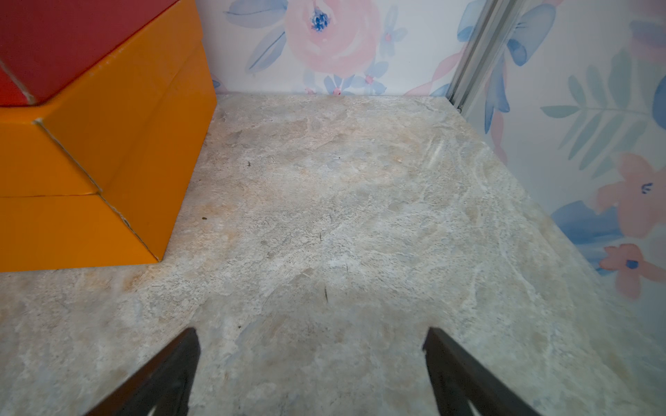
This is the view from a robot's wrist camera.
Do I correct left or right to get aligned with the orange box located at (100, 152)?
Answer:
left
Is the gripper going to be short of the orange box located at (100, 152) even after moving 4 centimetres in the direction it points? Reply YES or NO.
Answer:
YES
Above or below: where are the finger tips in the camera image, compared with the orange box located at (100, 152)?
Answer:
below
